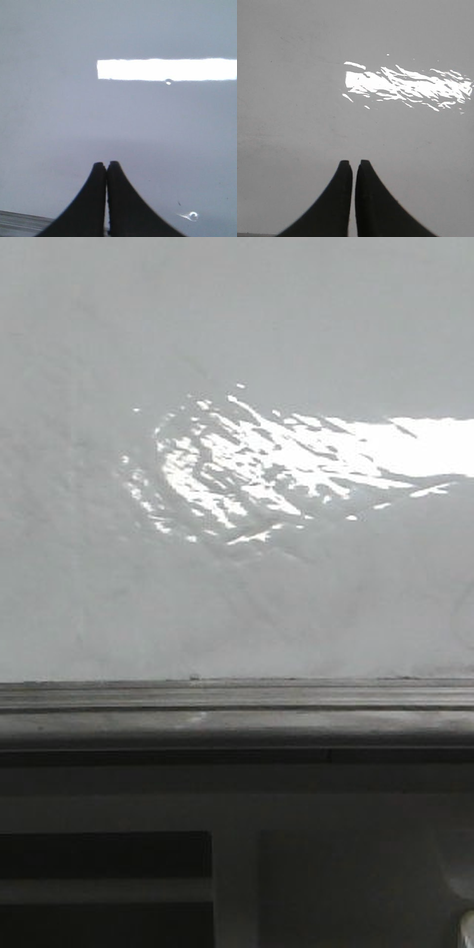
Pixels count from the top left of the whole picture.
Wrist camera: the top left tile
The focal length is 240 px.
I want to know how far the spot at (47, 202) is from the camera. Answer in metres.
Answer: 0.196m
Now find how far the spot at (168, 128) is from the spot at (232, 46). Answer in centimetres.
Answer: 9.9cm
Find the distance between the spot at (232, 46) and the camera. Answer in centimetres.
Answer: 22.6cm
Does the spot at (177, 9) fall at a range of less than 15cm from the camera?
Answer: no
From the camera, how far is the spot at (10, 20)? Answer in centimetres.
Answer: 25.2cm
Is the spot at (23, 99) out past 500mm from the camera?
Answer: no
